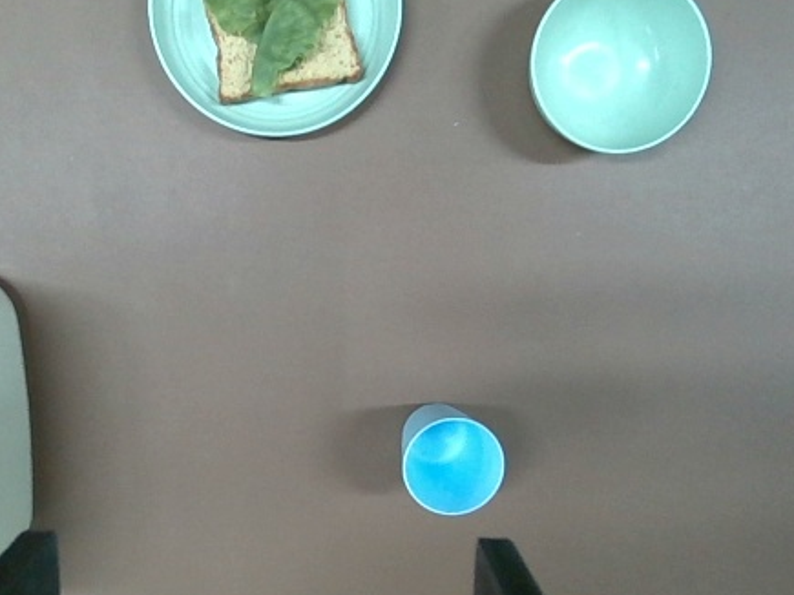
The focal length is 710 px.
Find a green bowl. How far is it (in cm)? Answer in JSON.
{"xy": [621, 59], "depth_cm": 56.3}
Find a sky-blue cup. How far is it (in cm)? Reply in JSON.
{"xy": [455, 460], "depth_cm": 58.9}
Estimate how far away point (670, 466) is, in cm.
61.8
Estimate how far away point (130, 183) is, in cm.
59.1
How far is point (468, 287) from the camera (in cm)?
60.0
